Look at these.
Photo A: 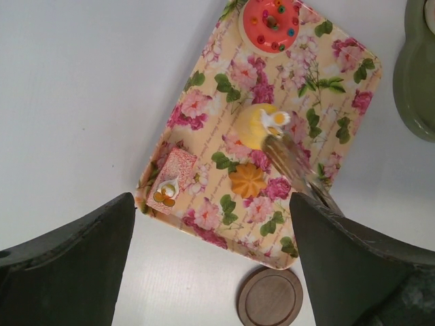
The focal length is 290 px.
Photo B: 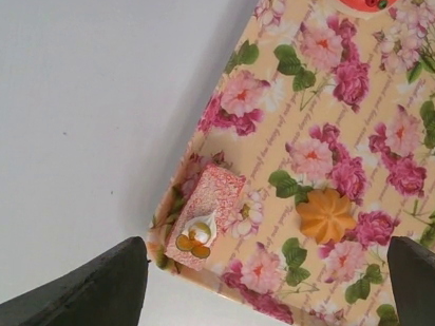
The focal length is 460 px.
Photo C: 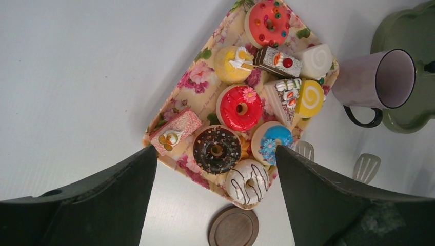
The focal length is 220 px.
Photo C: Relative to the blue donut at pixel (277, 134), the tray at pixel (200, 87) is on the left in the image.
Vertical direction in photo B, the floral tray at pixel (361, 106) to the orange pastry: down.
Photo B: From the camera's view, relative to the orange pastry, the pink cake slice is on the left.
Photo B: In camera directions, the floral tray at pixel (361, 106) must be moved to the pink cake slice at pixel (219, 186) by 0.100 m left, 0.060 m down and 0.051 m back.
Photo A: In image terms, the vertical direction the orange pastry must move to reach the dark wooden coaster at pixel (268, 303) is down.
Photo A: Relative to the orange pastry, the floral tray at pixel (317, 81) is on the right in the image.
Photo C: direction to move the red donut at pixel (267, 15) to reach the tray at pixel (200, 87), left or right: left
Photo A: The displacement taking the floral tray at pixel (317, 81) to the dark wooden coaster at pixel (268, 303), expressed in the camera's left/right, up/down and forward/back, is 0.058 m left, 0.279 m down and 0.006 m forward.
